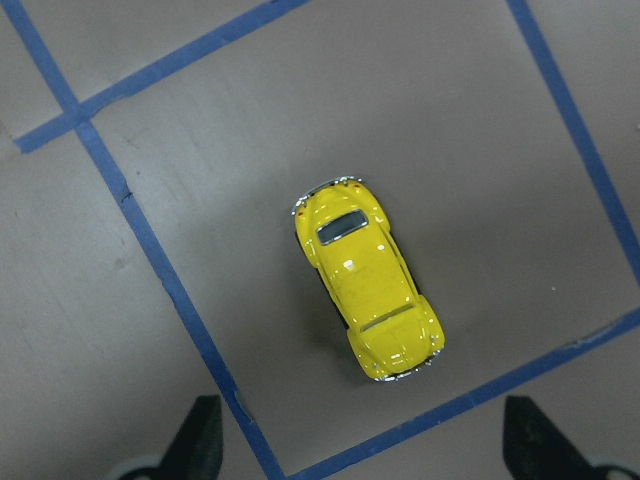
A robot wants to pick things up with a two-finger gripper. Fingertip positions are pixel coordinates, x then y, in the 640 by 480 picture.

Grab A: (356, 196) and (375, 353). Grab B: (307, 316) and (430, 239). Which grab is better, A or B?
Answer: B

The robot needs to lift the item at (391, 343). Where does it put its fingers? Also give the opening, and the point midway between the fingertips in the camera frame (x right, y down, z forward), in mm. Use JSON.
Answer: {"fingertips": [[315, 309], [424, 256]], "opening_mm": 63, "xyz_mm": [23, 23, 239]}

